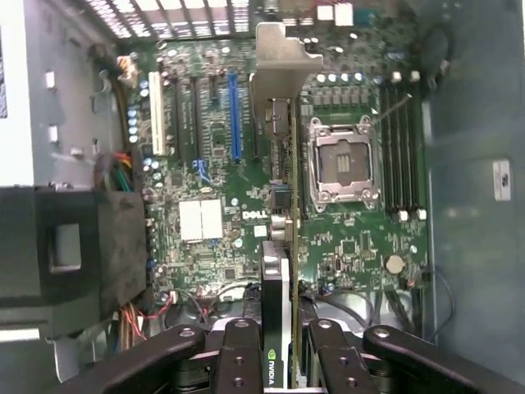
the motherboard at (x=214, y=170) distance to camera: 351 mm
the processor socket at (x=343, y=168) width: 76 mm
the processor socket at (x=343, y=168) distance from the motherboard at (x=214, y=170): 140 mm
distance from camera to the processor socket at (x=343, y=168): 352 mm
